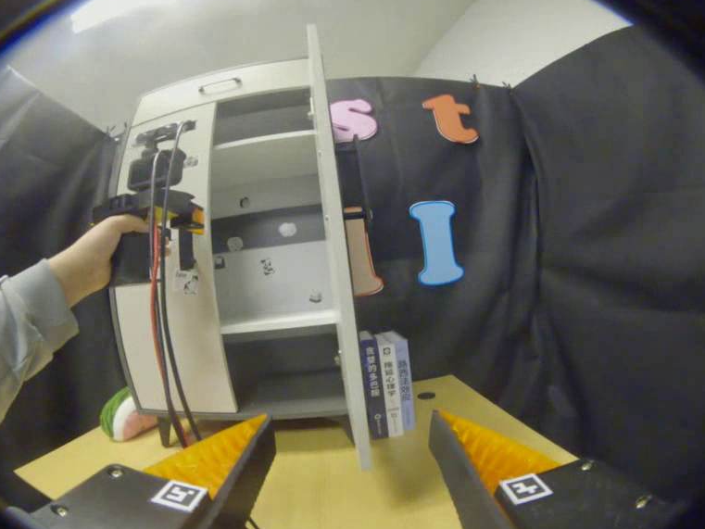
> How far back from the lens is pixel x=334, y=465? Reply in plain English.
Roughly 0.476 m from the viewpoint.
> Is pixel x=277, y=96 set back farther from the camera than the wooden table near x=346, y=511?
yes
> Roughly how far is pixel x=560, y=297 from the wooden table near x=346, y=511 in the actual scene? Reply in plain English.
Close to 0.982 m.
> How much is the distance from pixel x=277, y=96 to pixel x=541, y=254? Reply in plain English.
Roughly 1.029 m.
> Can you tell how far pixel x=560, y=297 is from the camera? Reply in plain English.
About 0.859 m from the camera.
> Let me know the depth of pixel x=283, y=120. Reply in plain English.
I'd estimate 0.740 m.
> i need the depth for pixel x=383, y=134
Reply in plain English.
About 0.919 m from the camera.
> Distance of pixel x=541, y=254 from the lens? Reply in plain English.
Roughly 0.941 m.
